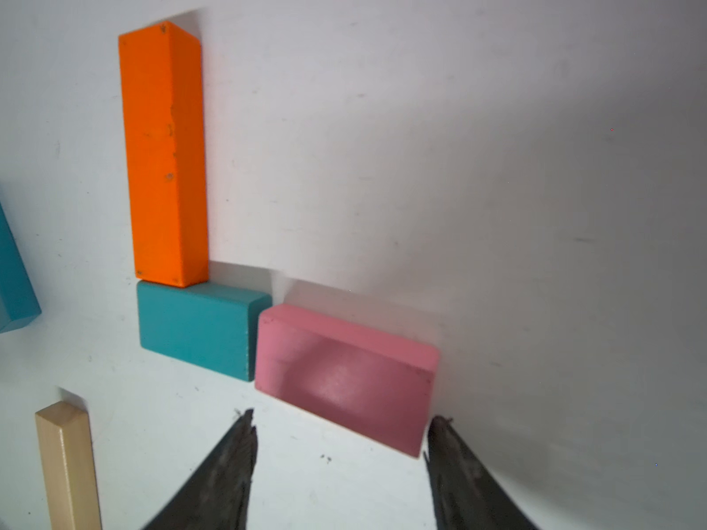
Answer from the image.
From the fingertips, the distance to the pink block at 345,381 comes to 2.0 cm.
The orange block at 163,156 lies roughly 11.1 cm from the fingertips.
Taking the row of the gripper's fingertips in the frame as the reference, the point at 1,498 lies below it.
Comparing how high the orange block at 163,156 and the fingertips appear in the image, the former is higher.
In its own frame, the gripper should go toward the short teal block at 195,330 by 5.8 cm to the left and 1.5 cm up.
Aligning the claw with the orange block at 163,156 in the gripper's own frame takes 6.8 cm to the left and 7.2 cm up.
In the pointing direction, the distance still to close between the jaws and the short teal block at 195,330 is 2.9 cm.
